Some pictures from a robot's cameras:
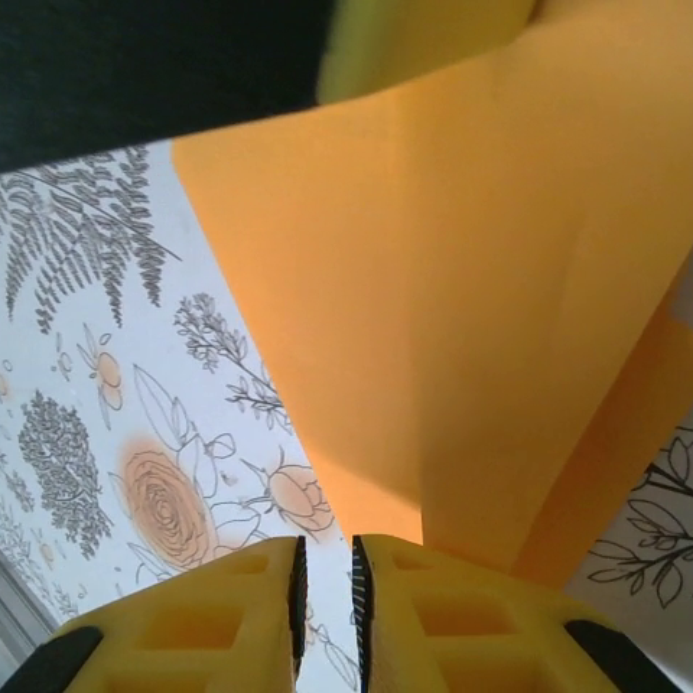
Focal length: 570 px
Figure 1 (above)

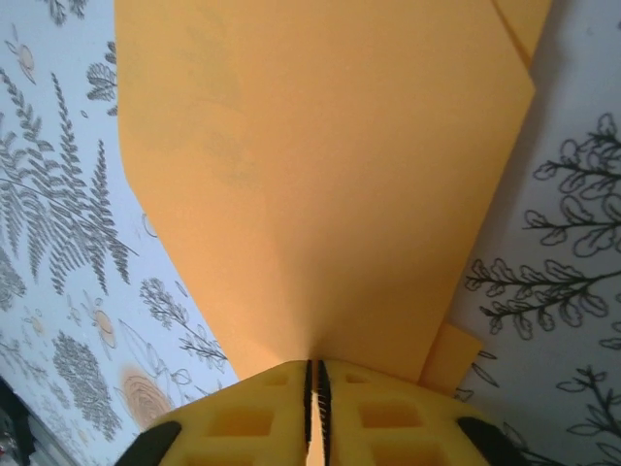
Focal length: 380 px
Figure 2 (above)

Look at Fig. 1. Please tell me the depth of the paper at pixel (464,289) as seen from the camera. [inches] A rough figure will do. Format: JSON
{"estimate_in": 3}
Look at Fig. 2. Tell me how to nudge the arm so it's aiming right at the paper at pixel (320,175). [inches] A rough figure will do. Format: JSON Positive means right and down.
{"right_in": 0, "down_in": -2}
